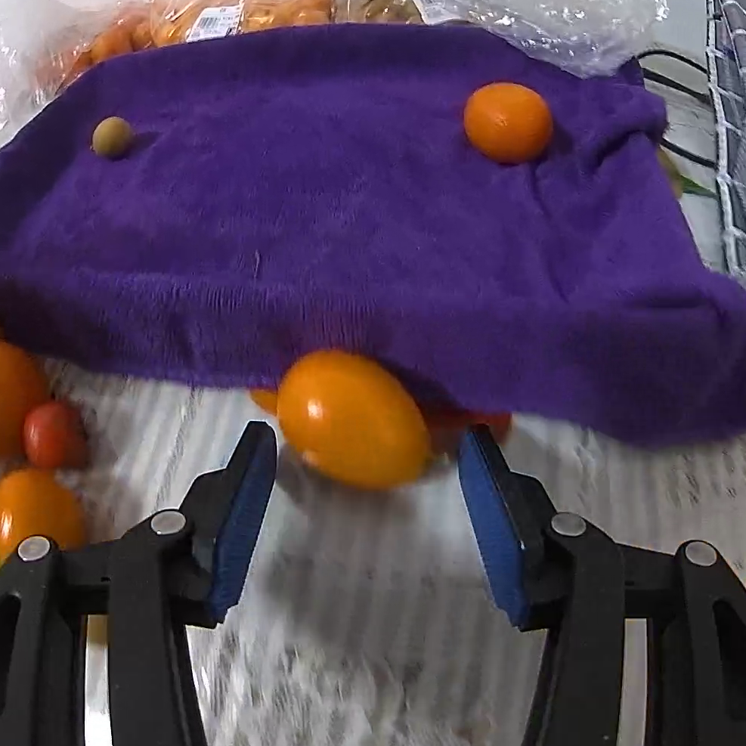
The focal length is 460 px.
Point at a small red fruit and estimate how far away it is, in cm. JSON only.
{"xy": [54, 434], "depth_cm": 11.6}
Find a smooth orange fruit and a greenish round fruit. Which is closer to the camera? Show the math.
Smooth orange fruit: pixel (354, 430), depth ≈ 10.7 cm
Greenish round fruit: pixel (111, 135), depth ≈ 21.6 cm
Depths: 10.7 < 21.6
Answer: smooth orange fruit
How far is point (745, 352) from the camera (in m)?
0.10
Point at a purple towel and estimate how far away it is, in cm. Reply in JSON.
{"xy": [326, 226], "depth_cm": 17.4}
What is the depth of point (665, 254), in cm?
12.0
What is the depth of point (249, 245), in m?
0.17
